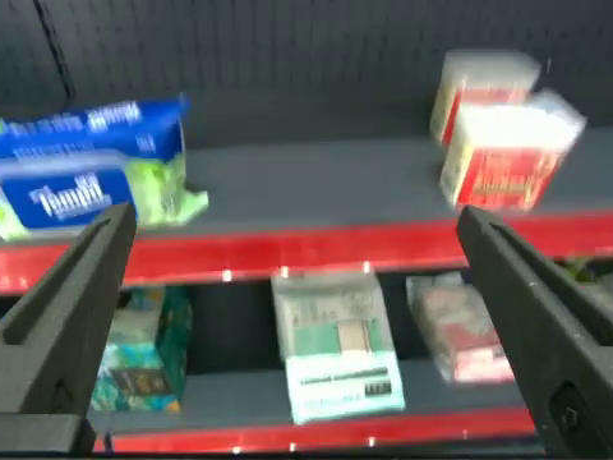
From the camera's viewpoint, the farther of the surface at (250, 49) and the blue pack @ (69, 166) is the surface at (250, 49).
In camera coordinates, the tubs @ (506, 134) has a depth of 0.358 meters.
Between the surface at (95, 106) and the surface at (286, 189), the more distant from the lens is the surface at (95, 106).
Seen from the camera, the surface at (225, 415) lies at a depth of 0.625 meters.
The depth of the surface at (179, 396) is 0.627 meters.
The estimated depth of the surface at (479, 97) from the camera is 0.437 meters.
